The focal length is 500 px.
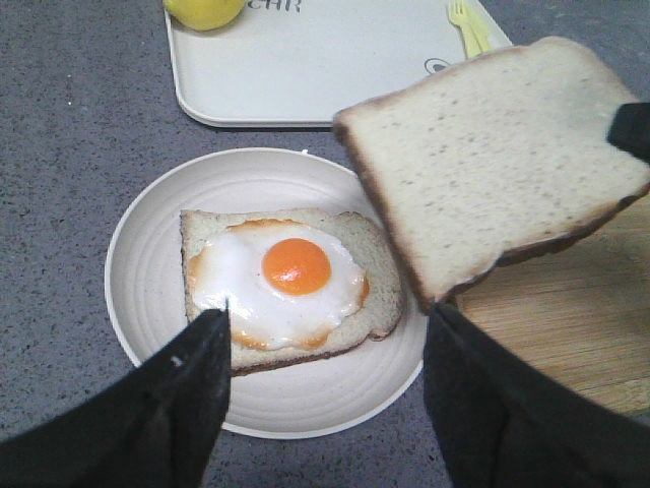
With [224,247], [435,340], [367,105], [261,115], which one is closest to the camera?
[435,340]

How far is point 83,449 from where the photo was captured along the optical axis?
6.5 cm

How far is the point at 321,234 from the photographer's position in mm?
321

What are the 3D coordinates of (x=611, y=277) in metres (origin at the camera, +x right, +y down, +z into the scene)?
(0.212, 0.041, 0.372)

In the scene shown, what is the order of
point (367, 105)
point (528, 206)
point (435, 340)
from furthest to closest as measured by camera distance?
point (367, 105) → point (528, 206) → point (435, 340)

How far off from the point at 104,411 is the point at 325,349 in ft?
0.705

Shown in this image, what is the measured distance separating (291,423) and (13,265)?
18.2cm

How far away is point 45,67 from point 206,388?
1.274ft

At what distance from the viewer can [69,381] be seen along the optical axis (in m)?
0.257

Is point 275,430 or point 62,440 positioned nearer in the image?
point 62,440

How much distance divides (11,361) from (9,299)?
0.121 ft

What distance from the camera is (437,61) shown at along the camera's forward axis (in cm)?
52.8

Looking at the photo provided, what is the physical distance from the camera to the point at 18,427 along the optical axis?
0.239 metres

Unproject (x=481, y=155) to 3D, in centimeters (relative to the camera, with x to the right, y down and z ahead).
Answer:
(7.8, -3.3, 25.0)

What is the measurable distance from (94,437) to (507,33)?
2.114 feet

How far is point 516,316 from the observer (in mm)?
329

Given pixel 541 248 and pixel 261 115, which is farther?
pixel 261 115

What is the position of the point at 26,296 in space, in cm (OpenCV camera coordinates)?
(-16.6, 4.2, 27.9)

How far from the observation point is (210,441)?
4.01 inches

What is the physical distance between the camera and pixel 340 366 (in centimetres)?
29.4

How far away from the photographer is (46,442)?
2.63 inches

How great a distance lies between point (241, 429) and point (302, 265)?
0.097m

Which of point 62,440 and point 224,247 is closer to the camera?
point 62,440
